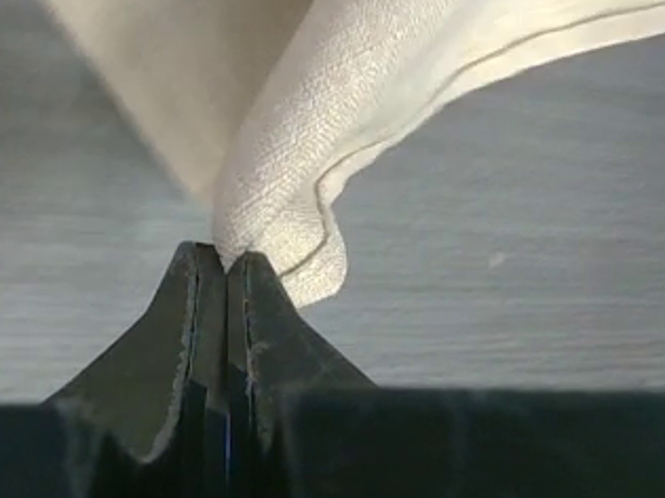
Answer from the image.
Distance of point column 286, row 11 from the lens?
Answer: 216 millimeters
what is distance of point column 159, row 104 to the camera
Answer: 209 millimeters
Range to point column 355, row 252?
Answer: 252 millimeters
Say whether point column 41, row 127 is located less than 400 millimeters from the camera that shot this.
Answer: yes
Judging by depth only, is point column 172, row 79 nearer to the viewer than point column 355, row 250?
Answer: yes
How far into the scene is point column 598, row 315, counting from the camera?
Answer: 306 millimeters
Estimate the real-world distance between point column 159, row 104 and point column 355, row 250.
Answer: 76 millimeters
